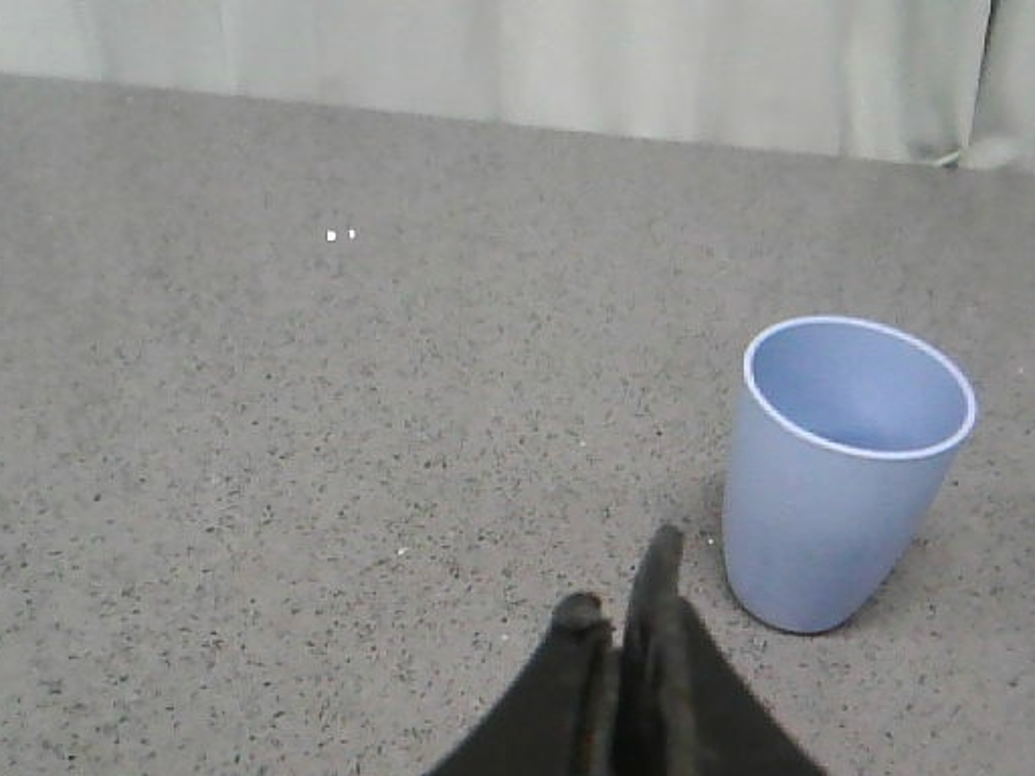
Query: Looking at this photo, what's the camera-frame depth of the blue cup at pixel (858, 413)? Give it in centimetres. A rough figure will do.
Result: 38 centimetres.
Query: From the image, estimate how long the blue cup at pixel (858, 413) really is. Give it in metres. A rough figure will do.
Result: 0.12 metres.
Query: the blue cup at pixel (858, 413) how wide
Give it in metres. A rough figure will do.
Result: 0.07 metres.
